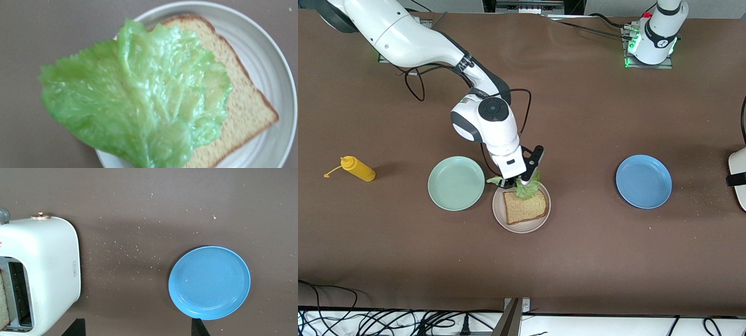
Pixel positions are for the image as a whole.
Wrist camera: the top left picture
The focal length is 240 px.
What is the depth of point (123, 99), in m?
0.115
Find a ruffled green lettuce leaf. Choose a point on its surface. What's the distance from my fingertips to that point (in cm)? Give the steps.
Where the fingertips would meet: pixel (161, 163), depth ≈ 16.4 cm
Ruffled green lettuce leaf: pixel (140, 101), depth ≈ 11.7 cm
Ahead = object depth − fingertip depth = 11.7 − 16.4 = -4.7 cm
Right of the fingertips ≈ -0.7 cm
Down from the fingertips ≈ -4.8 cm
Straight-line distance = √(ahead² + right² + down²) = √((-4.7)² + (-0.7)² + (-4.8)²) = 6.8 cm
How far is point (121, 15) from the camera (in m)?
0.239
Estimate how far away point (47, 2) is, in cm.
22.7
